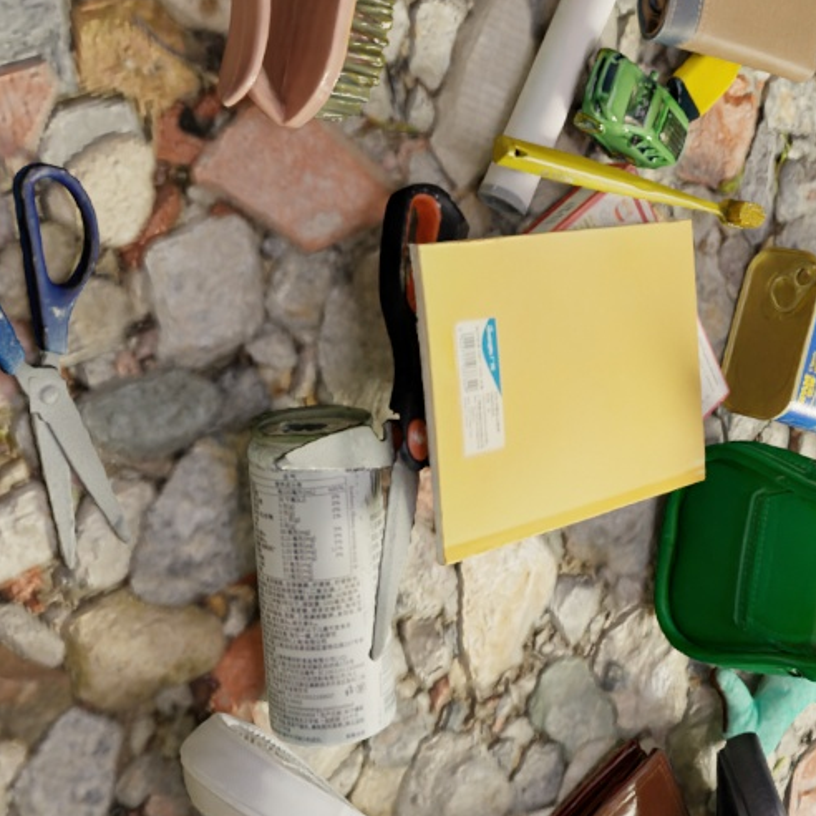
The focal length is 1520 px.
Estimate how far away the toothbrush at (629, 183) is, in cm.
78.8
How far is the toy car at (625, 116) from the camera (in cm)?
79.2
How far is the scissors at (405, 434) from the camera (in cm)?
69.6
